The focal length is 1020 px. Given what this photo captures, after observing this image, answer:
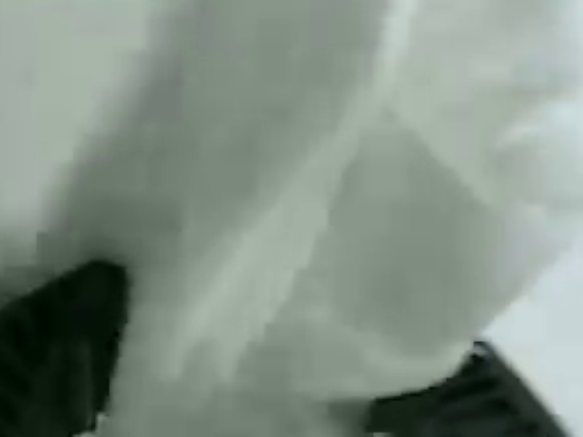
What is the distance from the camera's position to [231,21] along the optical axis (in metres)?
0.121

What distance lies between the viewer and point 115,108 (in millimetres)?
124

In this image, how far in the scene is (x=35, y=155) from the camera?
12.5cm

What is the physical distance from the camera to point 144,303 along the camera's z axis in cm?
13.3

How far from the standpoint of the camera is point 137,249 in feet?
0.433

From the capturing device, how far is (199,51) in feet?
0.402

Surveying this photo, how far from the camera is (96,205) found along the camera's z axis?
130 millimetres

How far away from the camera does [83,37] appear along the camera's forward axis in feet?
0.392
